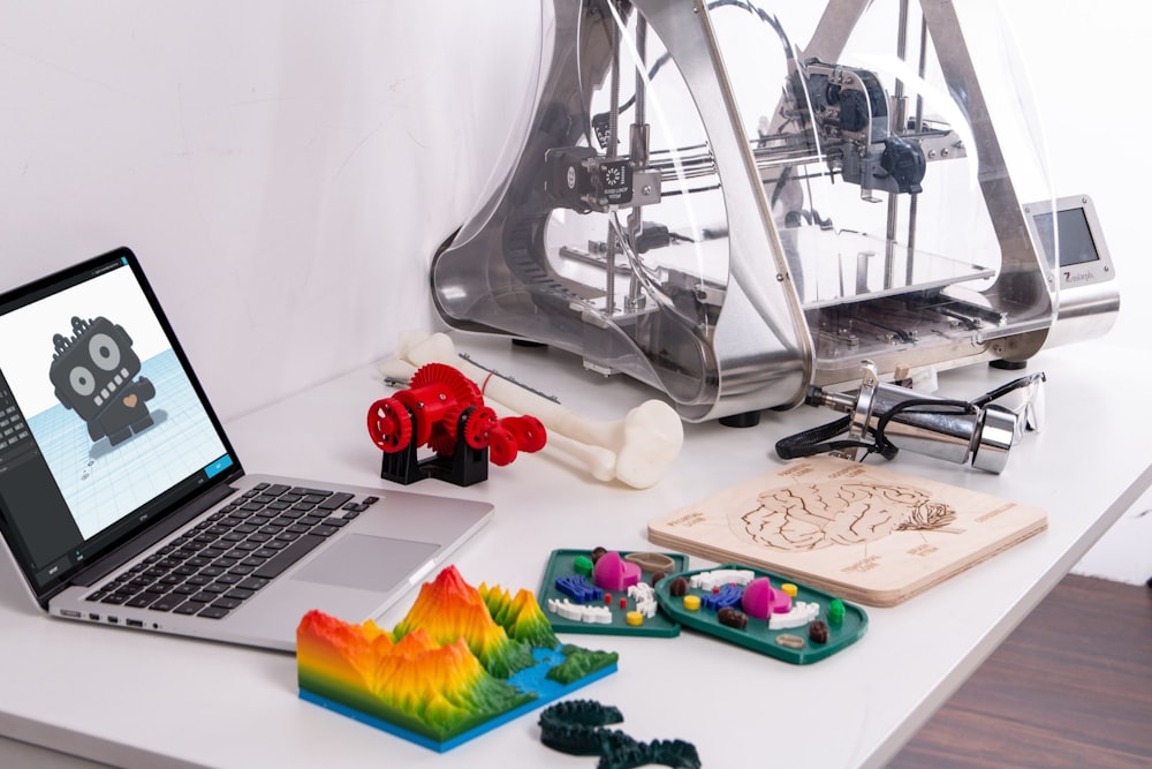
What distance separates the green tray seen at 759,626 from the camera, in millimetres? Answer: Roughly 1474mm.
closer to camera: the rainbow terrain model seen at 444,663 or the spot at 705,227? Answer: The rainbow terrain model seen at 444,663.
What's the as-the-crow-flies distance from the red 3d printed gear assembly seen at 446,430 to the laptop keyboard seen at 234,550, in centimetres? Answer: Roughly 24.9cm.
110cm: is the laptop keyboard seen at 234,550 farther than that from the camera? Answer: Yes.
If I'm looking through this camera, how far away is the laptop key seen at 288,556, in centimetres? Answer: Roughly 156.4cm.
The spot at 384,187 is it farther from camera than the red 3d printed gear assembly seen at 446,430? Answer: Yes.
